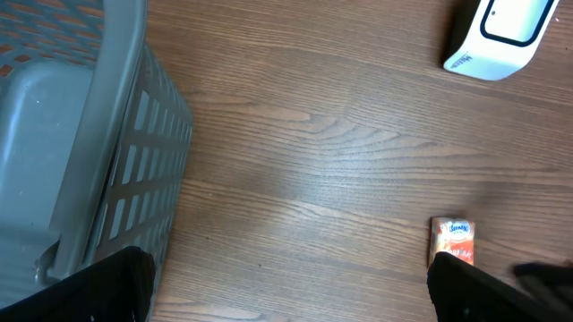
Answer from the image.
What's the front-to-back distance from the spot at (483, 287) to the scanner seen at (501, 31), relative to the camera? 28.1 cm
What's the camera depth reading for the carton seen at (452, 241)? 38.3 cm
I'd like the distance from the camera to the spot at (189, 102). 40.1 cm
depth of the spot at (326, 301) 40.4 cm
